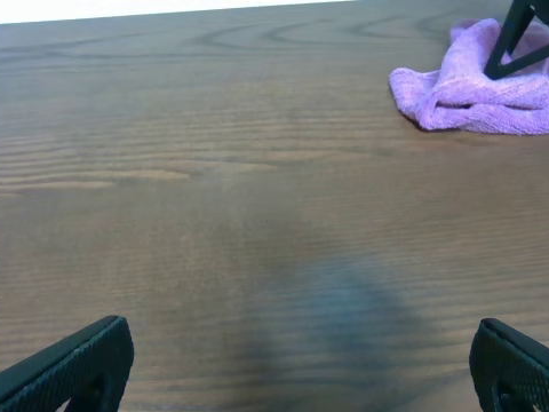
Query: Quick one: point (x=424, y=224) or point (x=317, y=68), which is farther out from the camera?
Result: point (x=317, y=68)
Query: Check whether the distance from the camera to point (x=167, y=351) is below 50cm.
Result: yes
Query: Tell me the distance from the viewpoint to point (x=238, y=239).
Result: 26.8cm
Query: From this vantage point, how far off is point (x=12, y=88)?
Result: 42.1cm
Query: Is point (x=214, y=149) more than 60cm from where the picture was taken?
Result: no
